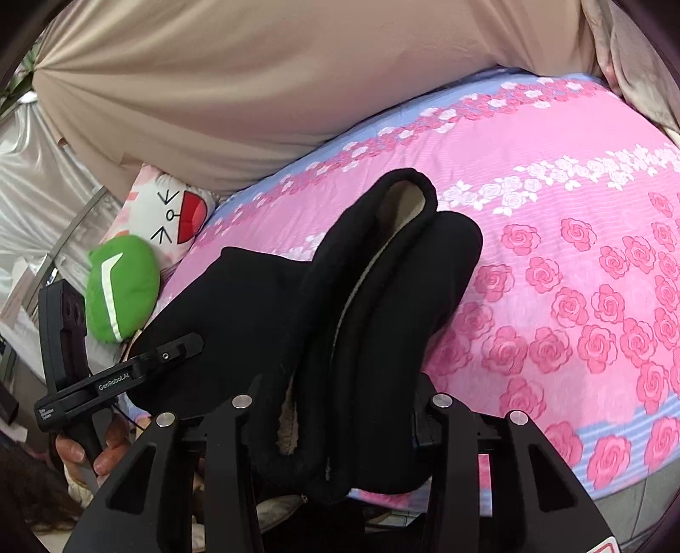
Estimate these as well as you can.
(1) Along the viewing direction, how far away is the spot at [551, 220]?
Solution: 166 mm
(2) I want to know how far the spot at [521, 276] is from the spot at [357, 431].
Solution: 162 mm
(3) The spot at [357, 431] — depth?
Solution: 81 mm
(4) How far off is the spot at [266, 151] from the spot at [337, 97]?
Solution: 265 mm
(5) Hey, which is nearer the camera, the spot at [337, 97] or the spot at [266, 151]?
Solution: The spot at [337, 97]
(6) From the viewpoint of this shot, is the spot at [297, 90] under 690 mm away? Write 1 for yes and 0 for no.
Solution: 1
(7) Give me the range from the camera to the spot at [542, 428].
Solution: 100 mm
(8) How far does the camera sit from the spot at [521, 276]?
Solution: 161 mm
